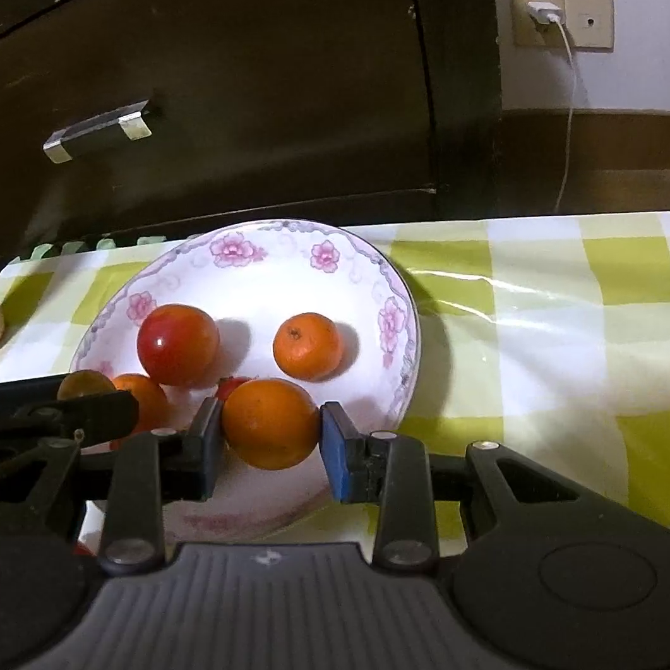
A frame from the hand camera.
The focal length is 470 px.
If the orange seen at (268,418) and the red tomato seen at (177,338) swapped places, would the orange seen at (268,418) end up closer to the camera than it is now?
(1) no
(2) yes
1
For a grab at the centre of this view, which way should the robot correct to get the red tomato seen at (177,338), right or left?
(1) left
(2) right
1
For someone standing in front of the camera and facing it, is the red tomato seen at (177,338) to their left or right?
(1) left
(2) right
2
Suppose you skip the orange seen at (268,418) except when it is farther from the camera than the red tomato seen at (177,338). Do you skip the orange seen at (268,418)?
(1) no
(2) yes
2
